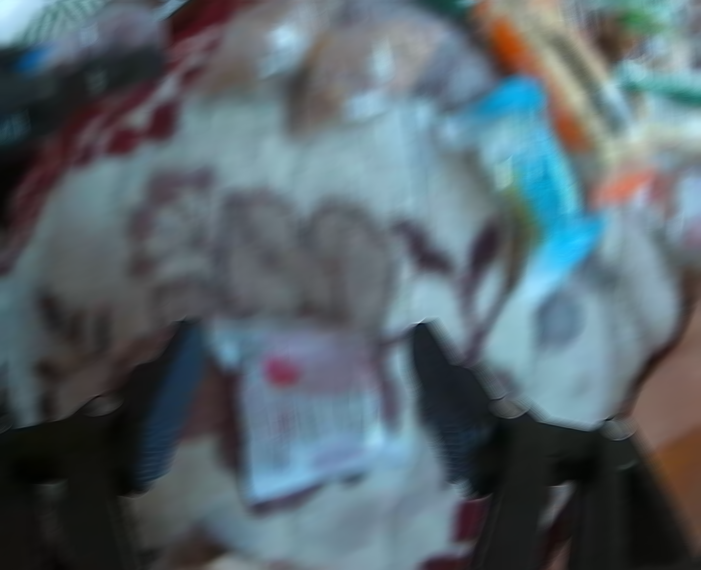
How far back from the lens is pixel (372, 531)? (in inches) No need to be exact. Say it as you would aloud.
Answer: Six inches.
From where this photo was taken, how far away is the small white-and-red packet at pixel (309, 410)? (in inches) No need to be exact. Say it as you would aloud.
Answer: Six inches.
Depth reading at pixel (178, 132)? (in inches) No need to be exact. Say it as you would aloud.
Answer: Seven inches.
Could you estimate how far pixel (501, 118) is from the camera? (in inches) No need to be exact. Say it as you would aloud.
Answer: Five inches.
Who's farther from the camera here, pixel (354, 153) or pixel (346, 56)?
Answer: Pixel (354, 153).
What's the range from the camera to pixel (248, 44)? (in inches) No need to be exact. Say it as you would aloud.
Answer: Six inches.
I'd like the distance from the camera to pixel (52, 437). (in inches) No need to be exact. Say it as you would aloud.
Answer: Two inches.
